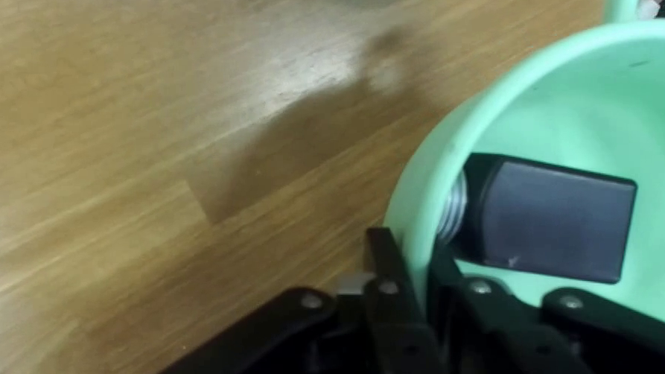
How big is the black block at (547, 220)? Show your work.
True size ≈ 5.4 cm
Edges: (463, 204), (627, 236)
Size in the image = √((627 − 463)² + (236 − 204)²) = 167 px
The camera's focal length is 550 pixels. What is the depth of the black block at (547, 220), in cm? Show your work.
Distance = focal length × true size ÷ size in the image = 550 × 5.4 ÷ 167 = 17.8 cm
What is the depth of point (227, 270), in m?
0.200
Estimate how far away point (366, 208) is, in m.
0.222
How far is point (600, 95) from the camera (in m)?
0.180
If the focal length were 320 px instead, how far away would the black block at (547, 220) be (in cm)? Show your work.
Distance = focal length × true size ÷ size in the image = 320 × 5.4 ÷ 167 = 10.3 cm
